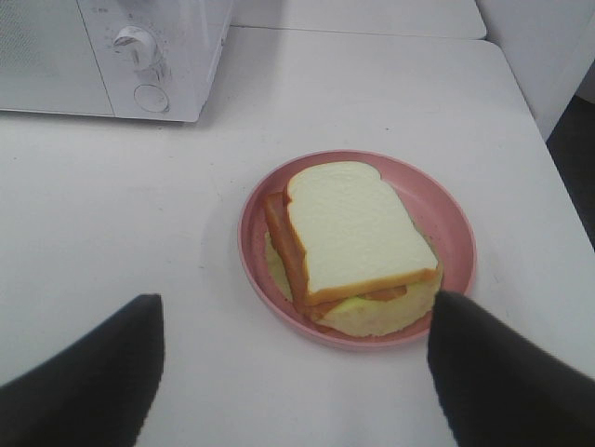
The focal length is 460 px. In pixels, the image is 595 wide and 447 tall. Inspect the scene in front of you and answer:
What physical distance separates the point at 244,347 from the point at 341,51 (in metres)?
0.453

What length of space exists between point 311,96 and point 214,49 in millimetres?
132

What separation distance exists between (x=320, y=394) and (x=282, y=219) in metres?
0.143

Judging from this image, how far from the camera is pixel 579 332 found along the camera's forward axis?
1.264 feet

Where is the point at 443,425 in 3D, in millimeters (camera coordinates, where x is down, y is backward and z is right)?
(155, -333, 104)

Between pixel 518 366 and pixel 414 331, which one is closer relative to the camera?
pixel 518 366

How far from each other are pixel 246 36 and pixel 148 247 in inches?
15.06

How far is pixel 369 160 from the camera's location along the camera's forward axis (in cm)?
46.9

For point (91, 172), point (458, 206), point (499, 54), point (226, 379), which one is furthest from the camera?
point (499, 54)

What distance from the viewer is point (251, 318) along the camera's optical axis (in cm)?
38.2

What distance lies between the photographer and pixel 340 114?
0.566 metres

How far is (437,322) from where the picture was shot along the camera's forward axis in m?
0.116

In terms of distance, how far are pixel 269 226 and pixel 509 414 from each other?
337 mm

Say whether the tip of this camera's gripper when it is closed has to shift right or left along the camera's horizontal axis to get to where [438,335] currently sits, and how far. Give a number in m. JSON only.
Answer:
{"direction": "right", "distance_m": 0.035}

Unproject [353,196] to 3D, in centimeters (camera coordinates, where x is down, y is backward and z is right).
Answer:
(-0.9, -40.8, 5.0)

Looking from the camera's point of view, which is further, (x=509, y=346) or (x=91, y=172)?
(x=91, y=172)

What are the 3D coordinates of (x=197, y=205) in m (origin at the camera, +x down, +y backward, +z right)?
(-0.001, -0.461, -0.099)

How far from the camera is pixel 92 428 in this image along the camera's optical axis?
8.0cm

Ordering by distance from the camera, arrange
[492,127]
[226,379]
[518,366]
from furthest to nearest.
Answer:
[492,127]
[226,379]
[518,366]

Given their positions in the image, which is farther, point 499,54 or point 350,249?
point 499,54

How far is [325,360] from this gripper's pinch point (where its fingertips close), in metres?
0.256

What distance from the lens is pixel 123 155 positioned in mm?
504

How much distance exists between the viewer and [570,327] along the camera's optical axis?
38.8 cm

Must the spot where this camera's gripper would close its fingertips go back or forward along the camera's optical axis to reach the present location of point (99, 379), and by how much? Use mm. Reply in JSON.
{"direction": "back", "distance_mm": 38}

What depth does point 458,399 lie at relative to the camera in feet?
0.343

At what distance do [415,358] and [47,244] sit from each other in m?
0.334

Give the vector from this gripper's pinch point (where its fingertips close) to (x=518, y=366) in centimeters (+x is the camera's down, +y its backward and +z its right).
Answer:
(-0.3, 3.8, 3.9)
